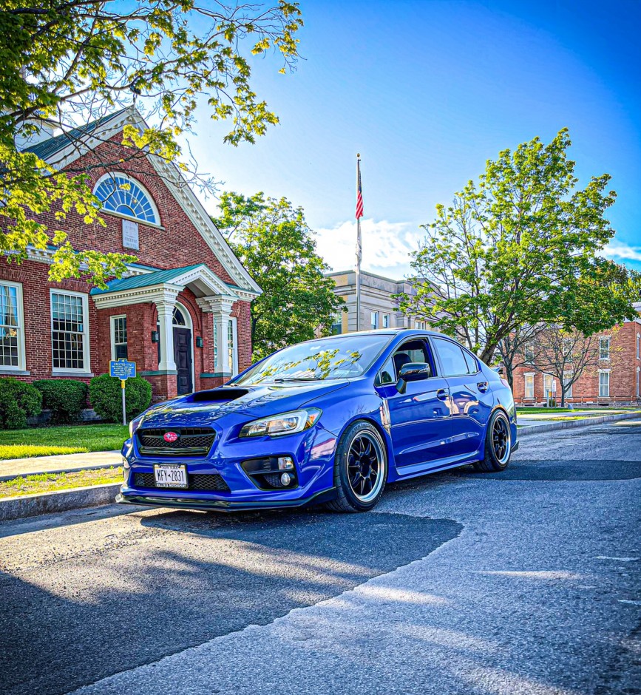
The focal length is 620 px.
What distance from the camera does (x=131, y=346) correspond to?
19.1 meters

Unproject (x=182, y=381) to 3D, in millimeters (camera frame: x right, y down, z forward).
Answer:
(-4881, 1220, 21859)

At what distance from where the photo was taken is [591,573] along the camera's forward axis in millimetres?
3412

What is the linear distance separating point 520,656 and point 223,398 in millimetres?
3693

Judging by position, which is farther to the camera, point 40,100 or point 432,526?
point 40,100

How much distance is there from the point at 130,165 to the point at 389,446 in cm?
1791

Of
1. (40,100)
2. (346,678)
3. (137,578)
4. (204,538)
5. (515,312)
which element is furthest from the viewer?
(515,312)

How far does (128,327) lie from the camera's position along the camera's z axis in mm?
19188

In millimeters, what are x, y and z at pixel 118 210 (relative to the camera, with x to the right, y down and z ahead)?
(-6769, -4600, 20656)

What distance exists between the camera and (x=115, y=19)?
8.98 metres

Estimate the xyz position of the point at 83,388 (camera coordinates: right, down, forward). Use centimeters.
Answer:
(-676, 117, 1753)

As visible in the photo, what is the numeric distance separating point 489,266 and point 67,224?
1432cm

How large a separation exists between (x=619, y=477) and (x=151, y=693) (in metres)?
6.04

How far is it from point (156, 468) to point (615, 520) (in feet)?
12.0

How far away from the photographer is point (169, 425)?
520 centimetres

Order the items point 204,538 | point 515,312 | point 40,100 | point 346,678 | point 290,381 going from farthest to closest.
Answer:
point 515,312
point 40,100
point 290,381
point 204,538
point 346,678

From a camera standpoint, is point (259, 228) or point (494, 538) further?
point (259, 228)

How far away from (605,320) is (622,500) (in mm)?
19299

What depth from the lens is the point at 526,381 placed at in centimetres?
5466

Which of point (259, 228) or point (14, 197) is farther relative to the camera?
point (259, 228)

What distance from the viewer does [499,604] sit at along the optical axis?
2996 millimetres

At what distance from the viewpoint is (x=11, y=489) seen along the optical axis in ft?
21.6

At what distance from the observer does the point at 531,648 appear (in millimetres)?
2490
